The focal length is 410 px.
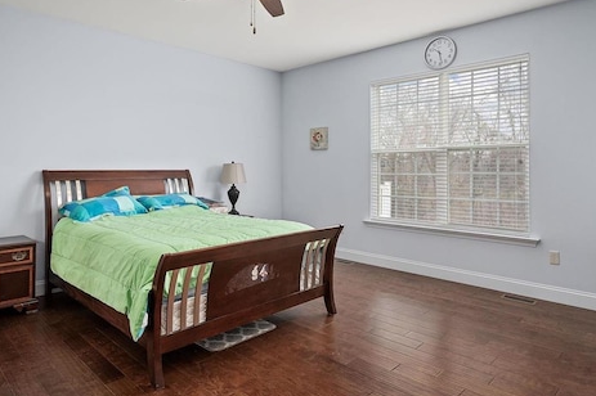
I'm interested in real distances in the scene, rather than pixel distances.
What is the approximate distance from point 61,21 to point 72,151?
1285 millimetres

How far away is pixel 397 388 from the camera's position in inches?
90.3

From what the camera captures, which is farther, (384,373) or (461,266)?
(461,266)

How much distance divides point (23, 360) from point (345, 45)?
14.2 ft

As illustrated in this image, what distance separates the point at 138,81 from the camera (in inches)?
180

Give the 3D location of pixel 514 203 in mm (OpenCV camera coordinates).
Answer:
(2117, 56, 4040)

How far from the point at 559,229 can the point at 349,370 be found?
8.28 ft

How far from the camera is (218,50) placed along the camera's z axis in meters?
5.06

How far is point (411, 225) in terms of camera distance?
4.77 m

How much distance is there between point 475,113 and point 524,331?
2195mm

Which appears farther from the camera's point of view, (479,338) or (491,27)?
(491,27)

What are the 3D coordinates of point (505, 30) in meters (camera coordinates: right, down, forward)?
(2.01, -1.63, 3.98)

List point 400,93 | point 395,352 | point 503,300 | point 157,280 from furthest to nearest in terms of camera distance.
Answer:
point 400,93
point 503,300
point 395,352
point 157,280

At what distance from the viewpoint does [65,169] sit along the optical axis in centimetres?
406

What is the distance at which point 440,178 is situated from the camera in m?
4.57

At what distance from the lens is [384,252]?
505 cm

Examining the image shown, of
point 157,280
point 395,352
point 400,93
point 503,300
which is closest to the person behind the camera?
point 157,280

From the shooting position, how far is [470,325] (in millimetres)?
3213

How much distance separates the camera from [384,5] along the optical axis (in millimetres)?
3661

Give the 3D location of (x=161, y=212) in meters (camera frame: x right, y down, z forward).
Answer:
(-1.36, 0.15, 4.03)

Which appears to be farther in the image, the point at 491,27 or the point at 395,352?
the point at 491,27

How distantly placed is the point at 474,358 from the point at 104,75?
4313 millimetres

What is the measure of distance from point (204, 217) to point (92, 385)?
1763mm
